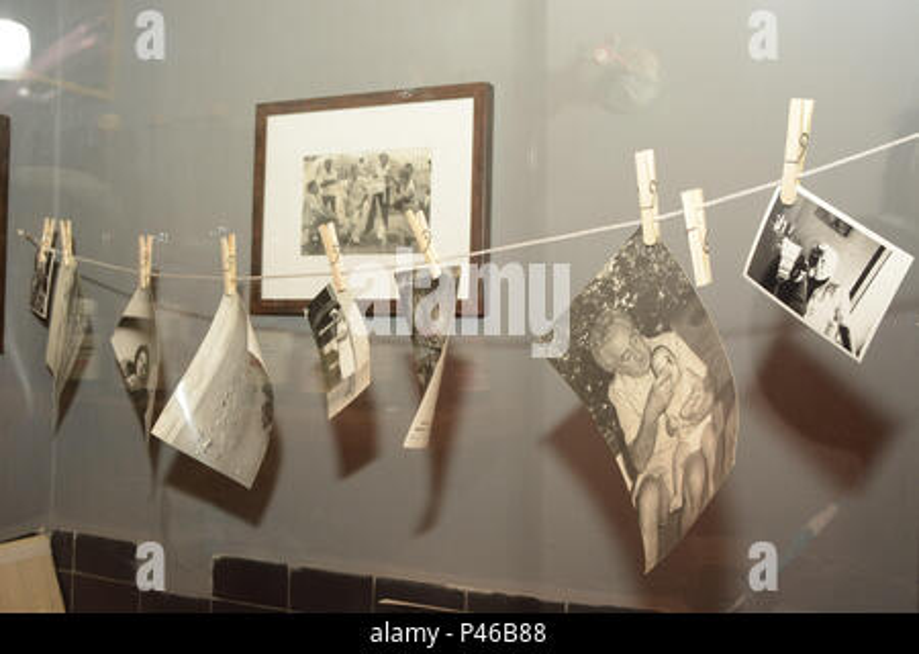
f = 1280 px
Input: Compute the depth of the wooden clothespin at <795, 148> in camera coordinates. In cm, please.
Output: 91.9 cm, roughly.
Input: How much further from the camera does the framed picture on wall at <368, 191> appear to be than the hanging black and white photograph at <654, 387>? In cm, please.
Output: Looks like 19.1 cm.
Input: How far is pixel <917, 127> from where the picture was taken? In cm, please.
Output: Maybe 97.9 cm.
Input: Which one's further back, the small square photograph at <826, 270> or pixel <148, 458>?
Output: Pixel <148, 458> is the more distant one.
Input: Need depth of pixel <523, 336> from the camera. In cm, please.
Output: 109.3 cm or so.
Input: Distance of pixel <262, 283> from the lens? In cm, please.
Output: That's 119.6 cm.
Input: what's the real distance the framed picture on wall at <368, 191> to the hanging black and white photograph at <654, 387>
In cm, please.
Output: That's roughly 34.1 cm.
